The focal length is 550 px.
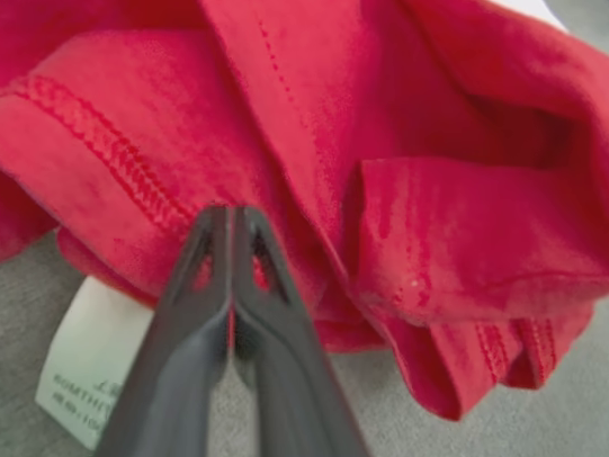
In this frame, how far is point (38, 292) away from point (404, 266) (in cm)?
7.9

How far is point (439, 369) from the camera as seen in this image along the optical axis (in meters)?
0.148

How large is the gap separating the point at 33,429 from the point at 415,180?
9.9 cm

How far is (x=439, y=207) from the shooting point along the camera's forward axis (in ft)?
0.412

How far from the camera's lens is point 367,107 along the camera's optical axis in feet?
0.444

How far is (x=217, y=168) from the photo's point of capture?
0.354ft

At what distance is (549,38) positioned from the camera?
11.9 cm

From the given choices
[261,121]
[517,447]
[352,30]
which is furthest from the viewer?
[517,447]

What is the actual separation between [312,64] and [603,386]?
273mm

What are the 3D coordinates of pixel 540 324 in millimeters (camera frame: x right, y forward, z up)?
(60, 155, -25)

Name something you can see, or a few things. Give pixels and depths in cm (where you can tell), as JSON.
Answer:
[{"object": "white care label", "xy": [86, 364]}, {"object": "garment", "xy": [350, 100], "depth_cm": 13.0}]

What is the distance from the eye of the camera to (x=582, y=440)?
285mm

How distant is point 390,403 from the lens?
7.37 inches

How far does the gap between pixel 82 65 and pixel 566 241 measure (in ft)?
0.325

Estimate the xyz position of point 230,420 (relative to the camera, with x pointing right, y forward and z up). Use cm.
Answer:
(-1.8, 13.3, -4.6)

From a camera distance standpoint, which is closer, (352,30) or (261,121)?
(261,121)

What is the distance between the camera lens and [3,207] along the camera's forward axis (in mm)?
104

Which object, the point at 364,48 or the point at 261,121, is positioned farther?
the point at 364,48
